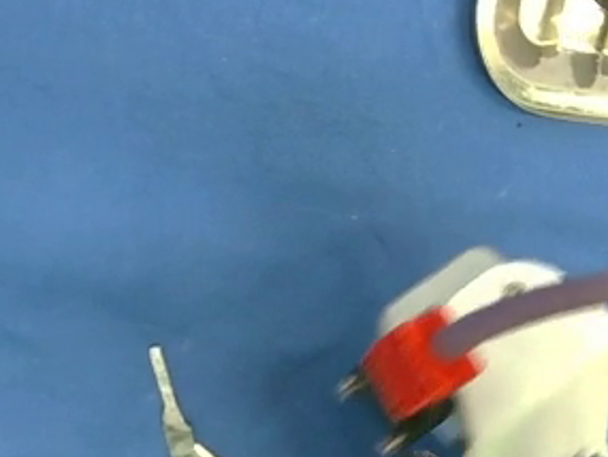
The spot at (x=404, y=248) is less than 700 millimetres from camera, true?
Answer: Yep
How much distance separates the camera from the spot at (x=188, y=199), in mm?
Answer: 277 millimetres
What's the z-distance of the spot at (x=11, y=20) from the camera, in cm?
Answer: 24.9 centimetres
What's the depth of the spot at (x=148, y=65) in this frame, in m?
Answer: 0.263 metres
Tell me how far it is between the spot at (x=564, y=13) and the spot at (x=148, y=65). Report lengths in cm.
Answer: 14.0 centimetres
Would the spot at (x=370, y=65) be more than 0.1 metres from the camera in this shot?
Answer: Yep
